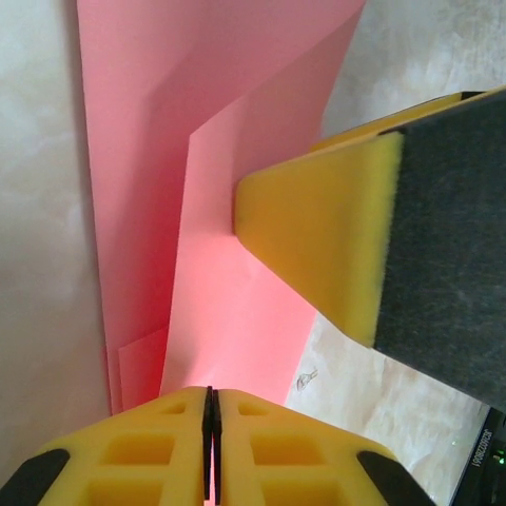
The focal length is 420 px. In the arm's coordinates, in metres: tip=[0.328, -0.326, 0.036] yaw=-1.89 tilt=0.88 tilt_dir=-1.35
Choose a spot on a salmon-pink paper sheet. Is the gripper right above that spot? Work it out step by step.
Salmon-pink paper sheet: pixel (171, 67)
Spot straight below the gripper: (167, 389)
Gap right in the picture ≈ 0.002 m
Gap up in the picture ≈ 0.081 m
Picture right, in the arm's axes = (cos(yaw), sin(yaw)) = (cos(-1.89), sin(-1.89)) = (-0.314, -0.949)
Picture up, in the arm's axes = (-sin(yaw), cos(yaw)) = (0.949, -0.314)
Move = gap right · picture right + gap up · picture up = 0.002 · (-0.314, -0.949) + 0.081 · (0.949, -0.314) = (0.076, -0.027) m
Goal = tip + move = (0.328, -0.326) + (0.076, -0.027) = (0.404, -0.353) m
Length of the move = √(0.076² + (-0.027)²) = 0.081 m
Lined up (within 0.02 m)? 0.081 ≥ 0.02, so no
